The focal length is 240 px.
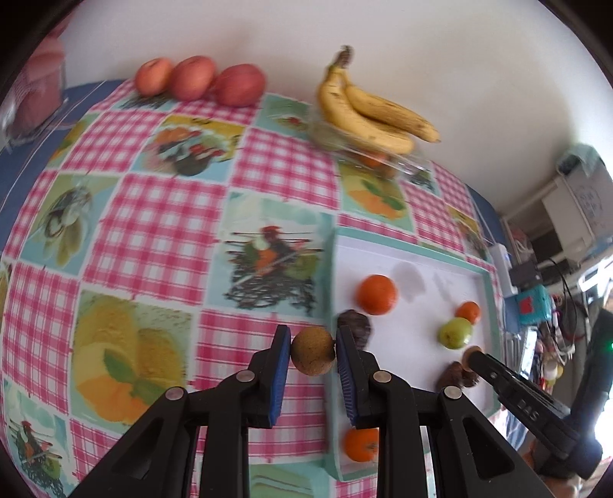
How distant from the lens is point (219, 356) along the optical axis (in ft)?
0.543

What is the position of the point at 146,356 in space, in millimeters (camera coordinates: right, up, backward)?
(-127, -67, -141)

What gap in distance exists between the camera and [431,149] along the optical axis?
16.59 inches

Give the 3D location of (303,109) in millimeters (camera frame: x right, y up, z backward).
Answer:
(-12, 274, -333)

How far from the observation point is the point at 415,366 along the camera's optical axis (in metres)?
0.225

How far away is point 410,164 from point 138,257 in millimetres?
334

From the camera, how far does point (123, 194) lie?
173 mm

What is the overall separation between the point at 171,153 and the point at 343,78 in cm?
23.6

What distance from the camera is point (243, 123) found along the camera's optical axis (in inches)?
10.57

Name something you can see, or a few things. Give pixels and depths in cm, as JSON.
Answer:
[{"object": "small round brown fruit", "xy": [312, 354], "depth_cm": 11.1}]

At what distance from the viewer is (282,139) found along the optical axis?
0.279 meters

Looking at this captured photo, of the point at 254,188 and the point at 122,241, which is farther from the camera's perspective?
the point at 254,188

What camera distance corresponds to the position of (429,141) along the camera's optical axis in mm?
301

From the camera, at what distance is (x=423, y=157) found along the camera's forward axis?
0.301 metres

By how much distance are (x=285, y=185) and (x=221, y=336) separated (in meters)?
0.168

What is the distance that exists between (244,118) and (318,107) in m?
0.110

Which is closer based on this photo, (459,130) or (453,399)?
(453,399)

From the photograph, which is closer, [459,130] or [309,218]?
[309,218]
